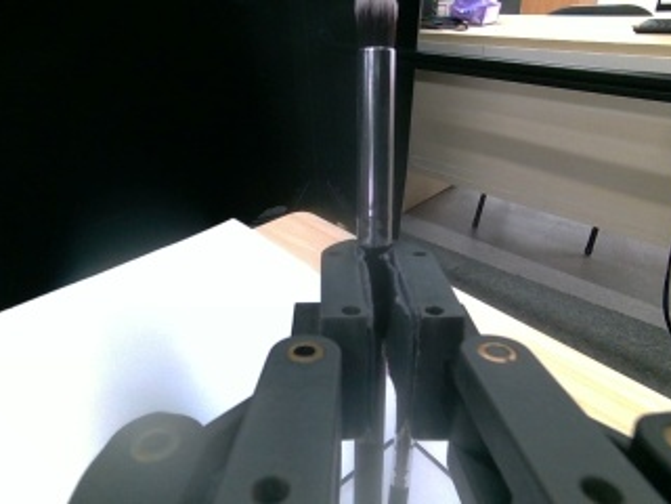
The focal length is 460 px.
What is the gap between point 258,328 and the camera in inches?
15.23

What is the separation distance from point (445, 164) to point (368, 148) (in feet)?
5.23

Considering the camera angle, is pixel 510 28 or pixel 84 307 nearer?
pixel 84 307

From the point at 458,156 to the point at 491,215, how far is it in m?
0.46

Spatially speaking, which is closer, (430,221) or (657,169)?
(657,169)

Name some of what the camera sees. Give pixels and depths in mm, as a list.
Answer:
- dark-handled makeup brush [374,135]: 79 mm

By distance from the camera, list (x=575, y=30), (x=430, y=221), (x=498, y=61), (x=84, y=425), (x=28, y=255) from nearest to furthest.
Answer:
(x=84, y=425) < (x=28, y=255) < (x=498, y=61) < (x=575, y=30) < (x=430, y=221)

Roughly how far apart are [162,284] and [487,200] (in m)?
1.79

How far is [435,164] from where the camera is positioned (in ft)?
5.35

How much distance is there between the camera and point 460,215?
1918 mm

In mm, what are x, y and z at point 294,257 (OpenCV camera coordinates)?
(-43, 5, 479)

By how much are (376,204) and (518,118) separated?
1.41m

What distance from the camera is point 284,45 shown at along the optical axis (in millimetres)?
894

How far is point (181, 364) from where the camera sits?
14.08 inches

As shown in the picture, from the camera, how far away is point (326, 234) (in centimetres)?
56.1

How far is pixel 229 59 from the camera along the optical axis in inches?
32.31

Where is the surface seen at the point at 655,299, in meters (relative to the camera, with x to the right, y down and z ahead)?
(0.977, 0.144, 1.386)

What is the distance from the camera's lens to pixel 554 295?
144.1cm
